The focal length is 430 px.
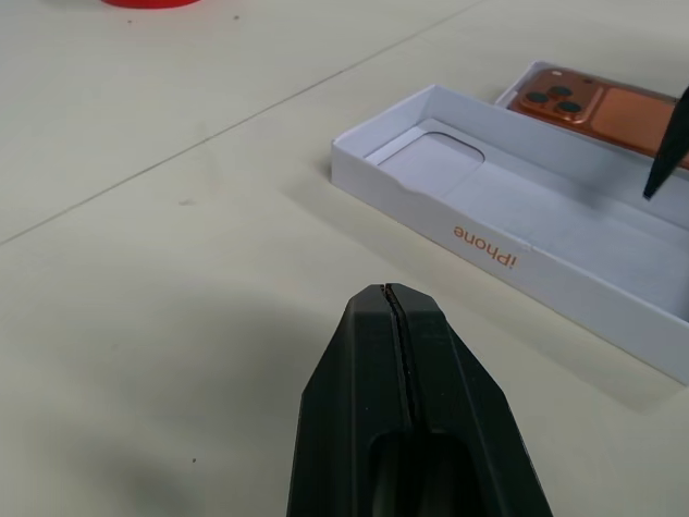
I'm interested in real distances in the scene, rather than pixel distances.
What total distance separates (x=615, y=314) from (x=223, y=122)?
0.237 m

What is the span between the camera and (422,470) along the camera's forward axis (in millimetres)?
60

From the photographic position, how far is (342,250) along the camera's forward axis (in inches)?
7.92

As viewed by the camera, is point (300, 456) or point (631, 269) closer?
point (300, 456)

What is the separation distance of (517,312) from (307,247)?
0.319ft

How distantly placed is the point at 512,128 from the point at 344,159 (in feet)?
0.353

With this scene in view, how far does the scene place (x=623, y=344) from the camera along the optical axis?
0.557ft

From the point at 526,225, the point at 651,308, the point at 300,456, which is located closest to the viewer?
the point at 300,456

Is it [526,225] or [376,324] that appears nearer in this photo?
[376,324]

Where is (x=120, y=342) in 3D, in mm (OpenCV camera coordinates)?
(-83, 31, 158)

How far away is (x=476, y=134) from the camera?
0.266 m

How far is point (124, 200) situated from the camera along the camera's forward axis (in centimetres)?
21.8

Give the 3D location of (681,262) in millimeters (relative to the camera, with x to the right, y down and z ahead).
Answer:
(163, 2, 205)

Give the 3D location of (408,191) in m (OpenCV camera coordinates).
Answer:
(0.030, -0.031, 0.199)

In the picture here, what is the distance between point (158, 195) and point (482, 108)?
19.2 cm

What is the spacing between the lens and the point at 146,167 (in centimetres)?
23.7

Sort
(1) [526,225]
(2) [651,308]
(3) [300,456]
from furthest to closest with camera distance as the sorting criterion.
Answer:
(1) [526,225]
(2) [651,308]
(3) [300,456]

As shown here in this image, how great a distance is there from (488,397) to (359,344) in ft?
0.068

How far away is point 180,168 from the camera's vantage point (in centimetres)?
23.8

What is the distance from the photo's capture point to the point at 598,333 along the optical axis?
17.5 cm

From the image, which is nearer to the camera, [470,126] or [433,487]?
[433,487]

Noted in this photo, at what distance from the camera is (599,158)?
0.762ft

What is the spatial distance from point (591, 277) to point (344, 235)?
10.7 centimetres
